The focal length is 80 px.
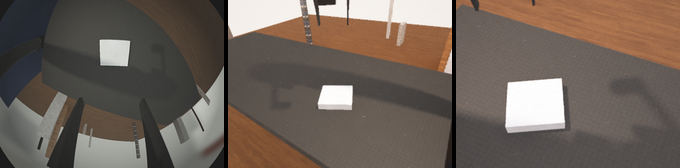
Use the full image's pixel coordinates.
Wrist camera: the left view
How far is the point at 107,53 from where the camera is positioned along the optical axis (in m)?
0.331

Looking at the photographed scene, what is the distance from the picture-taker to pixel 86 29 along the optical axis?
28.6 centimetres

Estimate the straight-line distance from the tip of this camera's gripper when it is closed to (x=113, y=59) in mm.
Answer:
273

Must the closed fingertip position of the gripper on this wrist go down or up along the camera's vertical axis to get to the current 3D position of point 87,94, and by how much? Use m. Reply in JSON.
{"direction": "down", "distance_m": 0.044}

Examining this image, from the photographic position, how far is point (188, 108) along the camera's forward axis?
716 mm

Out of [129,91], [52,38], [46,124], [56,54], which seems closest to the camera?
[52,38]

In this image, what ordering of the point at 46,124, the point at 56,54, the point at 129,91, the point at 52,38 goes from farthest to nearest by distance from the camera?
the point at 46,124
the point at 129,91
the point at 56,54
the point at 52,38

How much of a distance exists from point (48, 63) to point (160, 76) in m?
0.702

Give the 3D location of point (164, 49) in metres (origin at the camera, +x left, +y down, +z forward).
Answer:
(-0.277, -0.181, 0.328)

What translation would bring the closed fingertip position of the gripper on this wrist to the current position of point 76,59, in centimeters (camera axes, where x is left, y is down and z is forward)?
(18.4, -15.2, 26.2)

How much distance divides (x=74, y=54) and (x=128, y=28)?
284 millimetres

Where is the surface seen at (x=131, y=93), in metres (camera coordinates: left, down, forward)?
(-0.124, 0.058, 0.507)

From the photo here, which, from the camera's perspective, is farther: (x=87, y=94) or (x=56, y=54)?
(x=87, y=94)

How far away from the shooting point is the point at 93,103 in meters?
0.577

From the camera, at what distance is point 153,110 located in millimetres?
644

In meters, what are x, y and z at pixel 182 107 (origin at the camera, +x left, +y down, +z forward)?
(-0.844, 0.280, 0.667)

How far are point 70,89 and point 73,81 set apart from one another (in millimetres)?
88

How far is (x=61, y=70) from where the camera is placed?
0.407m

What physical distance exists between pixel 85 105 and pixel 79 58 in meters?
1.790

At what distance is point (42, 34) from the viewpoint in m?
0.325

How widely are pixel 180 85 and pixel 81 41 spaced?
739mm

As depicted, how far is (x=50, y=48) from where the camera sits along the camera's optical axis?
0.319m

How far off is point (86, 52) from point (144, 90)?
41.5 centimetres

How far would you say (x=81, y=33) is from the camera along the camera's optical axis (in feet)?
0.966

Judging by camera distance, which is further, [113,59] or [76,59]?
[76,59]

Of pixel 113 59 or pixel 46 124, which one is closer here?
pixel 113 59

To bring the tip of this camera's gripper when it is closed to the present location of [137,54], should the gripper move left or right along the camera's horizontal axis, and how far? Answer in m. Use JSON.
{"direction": "right", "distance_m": 0.126}
